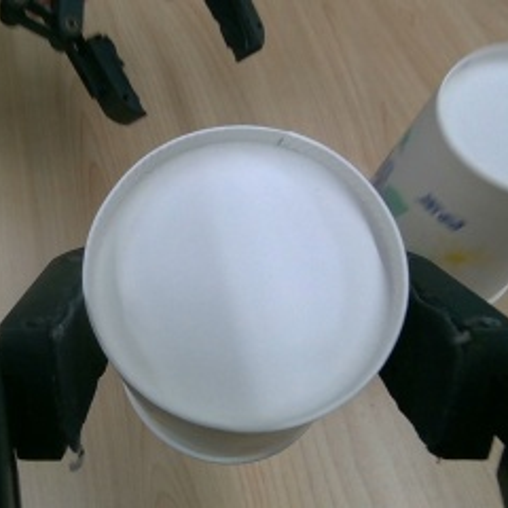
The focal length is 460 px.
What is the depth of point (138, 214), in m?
0.081
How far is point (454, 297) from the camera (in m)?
0.077
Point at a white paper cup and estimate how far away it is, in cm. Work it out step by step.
Pixel: (246, 265)
Opposite edges: (108, 358), (386, 210)
Span in pixels = √((386 - 108)² + (358 - 210)²) = 315 px
Actual span ≈ 5.3 cm
Distance from the camera = focal length × actual span / span in pixels = 460 × 5.3 / 315 = 7.7 cm
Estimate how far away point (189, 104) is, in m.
0.362
